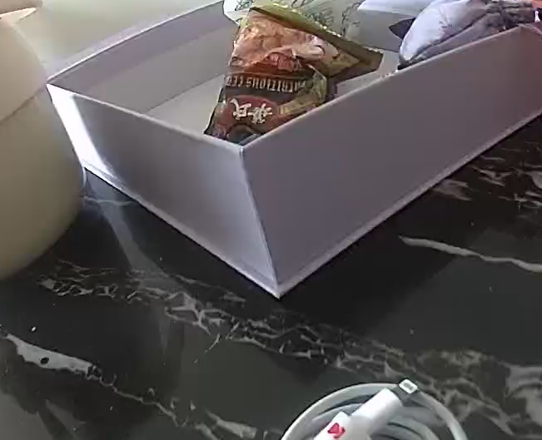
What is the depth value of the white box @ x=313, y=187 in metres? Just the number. 0.178
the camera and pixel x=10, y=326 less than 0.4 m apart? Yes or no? yes
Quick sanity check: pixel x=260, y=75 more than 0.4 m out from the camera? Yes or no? no
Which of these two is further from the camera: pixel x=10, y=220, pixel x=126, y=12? pixel x=126, y=12
